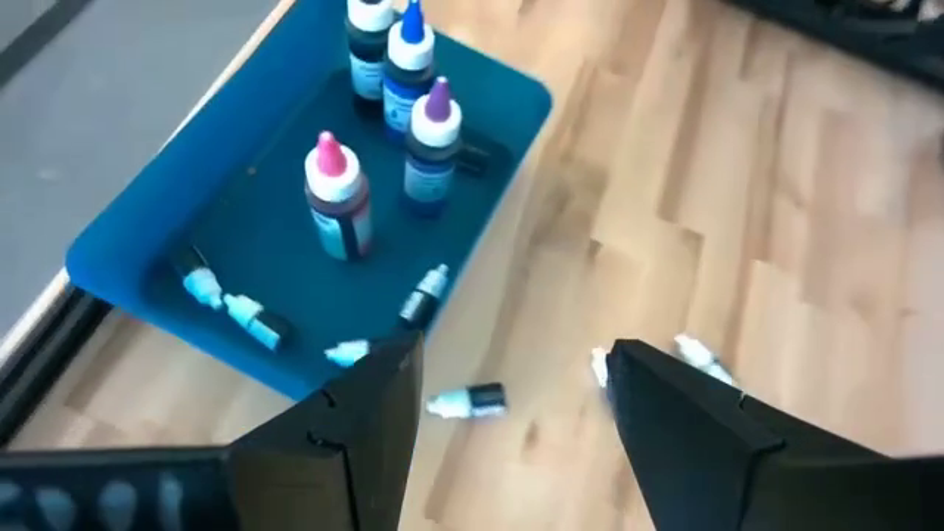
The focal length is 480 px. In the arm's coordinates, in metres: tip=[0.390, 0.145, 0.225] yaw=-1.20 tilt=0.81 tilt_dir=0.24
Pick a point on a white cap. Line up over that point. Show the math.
White cap: at (410, 56)
Spot straight below the gripper: (448, 449)
Offset right in the image ≈ -0.037 m
Offset up in the image ≈ 0.212 m
Image right, in the arm's axes = (cos(yaw), sin(yaw)) = (cos(-1.20), sin(-1.20)) = (0.362, -0.932)
Image up, in the arm's axes = (-sin(yaw), cos(yaw)) = (0.932, 0.362)
Move = offset right × image right + offset up × image up = -0.037 × (0.362, -0.932) + 0.212 × (0.932, 0.362) = (0.184, 0.111) m
Target = tip + move = (0.390, 0.145) + (0.184, 0.111) = (0.574, 0.256) m
Length of the move = √(0.184² + 0.111²) = 0.215 m
Lined up already (within 0.02 m)? 0.215 ≥ 0.02, so no
